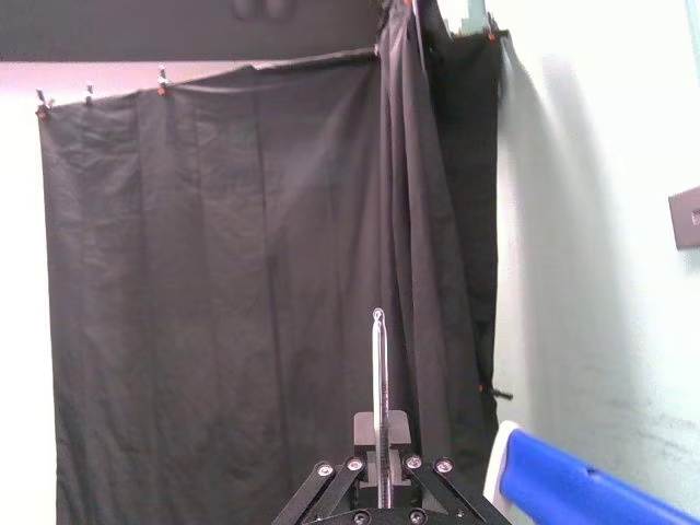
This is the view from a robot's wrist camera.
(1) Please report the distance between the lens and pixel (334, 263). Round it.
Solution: 121 centimeters
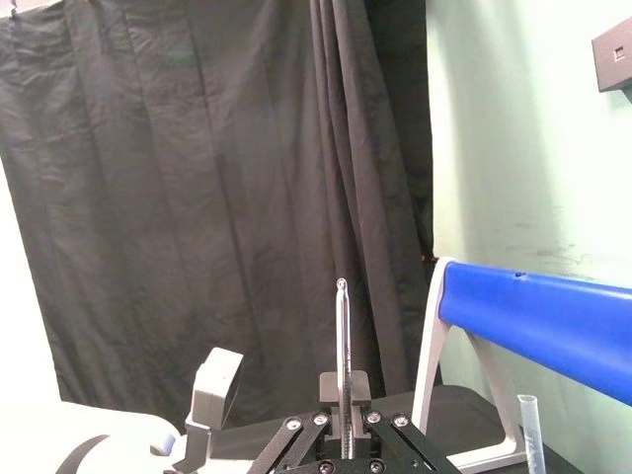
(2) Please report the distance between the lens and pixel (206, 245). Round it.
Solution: 119 centimeters
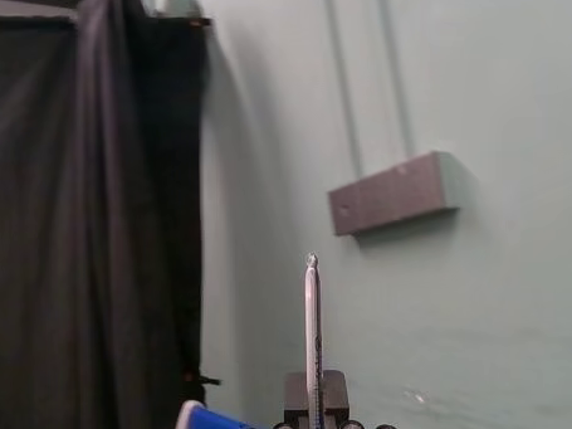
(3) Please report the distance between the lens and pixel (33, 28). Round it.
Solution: 130 centimeters
